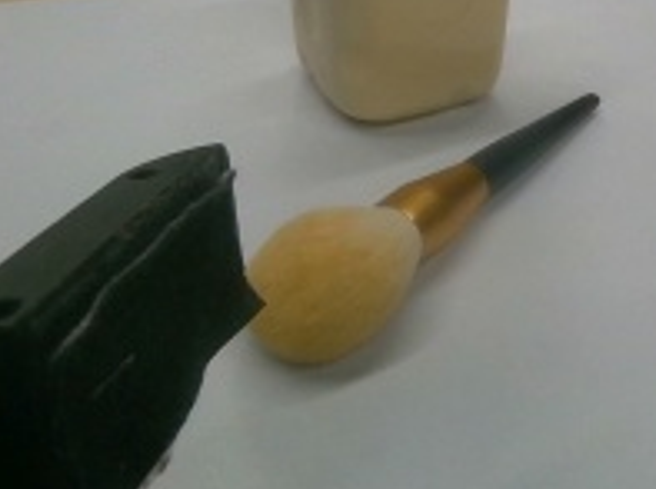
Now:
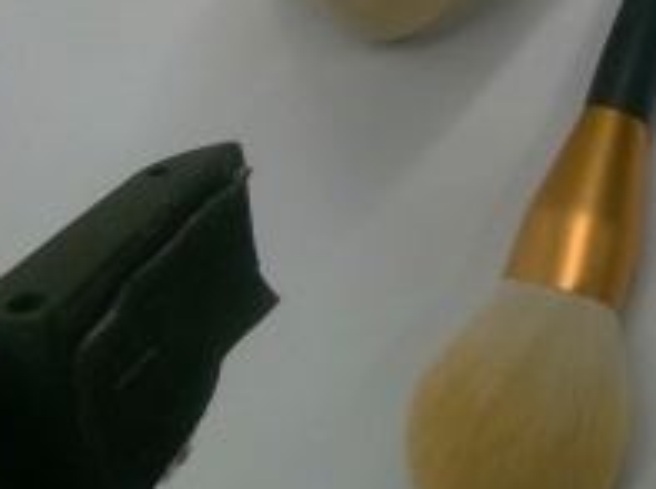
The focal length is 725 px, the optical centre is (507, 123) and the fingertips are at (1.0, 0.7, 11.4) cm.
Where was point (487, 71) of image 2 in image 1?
[409, 154]
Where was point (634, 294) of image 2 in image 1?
[441, 274]
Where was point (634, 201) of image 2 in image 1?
[465, 206]
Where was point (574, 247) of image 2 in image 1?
[416, 199]
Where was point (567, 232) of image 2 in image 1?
[417, 194]
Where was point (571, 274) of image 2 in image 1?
[407, 208]
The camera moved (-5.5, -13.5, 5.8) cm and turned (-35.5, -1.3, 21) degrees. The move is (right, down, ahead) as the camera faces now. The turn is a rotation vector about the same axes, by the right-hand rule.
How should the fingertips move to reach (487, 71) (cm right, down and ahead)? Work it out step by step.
Match in image 1: (409, 154)
Lens distortion: small
Without the rotation = (409, 154) rotated by (35.5, 1.3, -21) degrees = (338, -295)
Parallax in y = -295 − 71 = -366 px
Pixels from centre = -295 − 123 = -418 px
Depth = (focal length × move down − pixels from centre × move ahead) / parallax = (725 × (-13.5) − (-418) × 5.8) / (-366) = (-9787.5 − (-2424.4)) / (-366) = -7363.1 / (-366) = 20.1 cm
Right of the camera = (x − centre x) × depth / focal length = (487 − 507) × 20.1 / 725 = -0.6 cm
Down from the camera = (y − centre y) × depth / focal length = (71 − 123) × 20.1 / 725 = -1.4 cm
From the fingertips = (right, down, depth) − fingertips = (-0.6, -1.4, 20.1) − (1.0, 0.7, 11.4) = (-1.6, -2.1, 8.7) cm
Between the fingers? no
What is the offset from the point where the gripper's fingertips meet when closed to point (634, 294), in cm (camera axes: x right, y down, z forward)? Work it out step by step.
Match in image 1: (441, 274)
Lens distortion: small
Without the rotation = (441, 274) rotated by (35.5, 1.3, -21) degrees = (429, -172)
Parallax in y = -172 − 294 = -466 px
Pixels from centre = -172 − 123 = -295 px
Depth = (focal length × move down − pixels from centre × move ahead) / parallax = (725 × (-13.5) − (-295) × 5.8) / (-466) = (-9787.5 − (-1711)) / (-466) = -8076.5 / (-466) = 17.3 cm
Right of the camera = (x − centre x) × depth / focal length = (634 − 507) × 17.3 / 725 = 3.0 cm
Down from the camera = (y − centre y) × depth / focal length = (294 − 123) × 17.3 / 725 = 4.1 cm
From the fingertips = (right, down, depth) − fingertips = (3.0, 4.1, 17.3) − (1.0, 0.7, 11.4) = (2.0, 3.4, 5.9) cm
Between the fingers? no
